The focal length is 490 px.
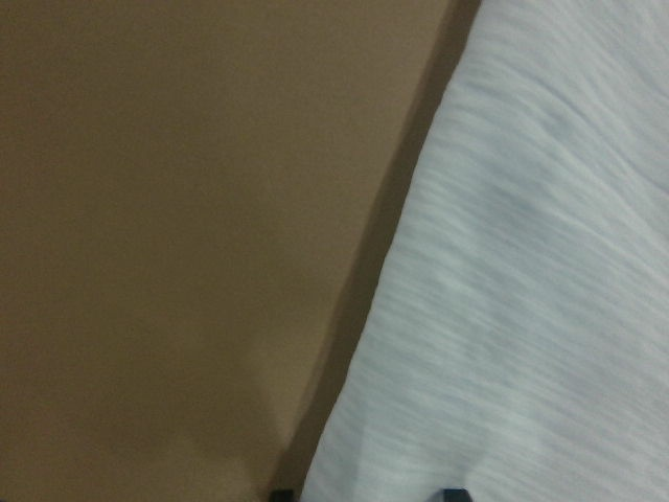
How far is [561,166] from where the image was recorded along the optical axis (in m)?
0.148

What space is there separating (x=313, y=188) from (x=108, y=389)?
3.25 inches

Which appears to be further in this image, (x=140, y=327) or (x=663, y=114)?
(x=663, y=114)

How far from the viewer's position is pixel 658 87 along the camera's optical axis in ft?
0.524

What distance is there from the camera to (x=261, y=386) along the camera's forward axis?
14.6 cm

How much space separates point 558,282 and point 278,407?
94mm

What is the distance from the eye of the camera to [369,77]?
14.8 centimetres

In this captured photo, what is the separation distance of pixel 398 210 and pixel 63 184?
0.097 metres

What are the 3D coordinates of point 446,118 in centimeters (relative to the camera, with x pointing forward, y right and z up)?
(14.3, 3.3, 4.0)

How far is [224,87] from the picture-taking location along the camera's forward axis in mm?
141

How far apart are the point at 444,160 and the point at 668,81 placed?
0.086 meters

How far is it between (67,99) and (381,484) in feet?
0.455

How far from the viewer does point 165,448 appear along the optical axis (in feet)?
0.464

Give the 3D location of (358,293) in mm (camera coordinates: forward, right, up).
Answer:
(150, 7, -12)

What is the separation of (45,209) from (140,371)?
53mm

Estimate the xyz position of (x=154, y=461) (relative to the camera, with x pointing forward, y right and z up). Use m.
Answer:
(0.141, -0.052, -0.060)

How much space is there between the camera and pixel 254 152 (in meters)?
0.143

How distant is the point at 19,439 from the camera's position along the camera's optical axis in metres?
0.135

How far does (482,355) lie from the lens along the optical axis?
0.147 m
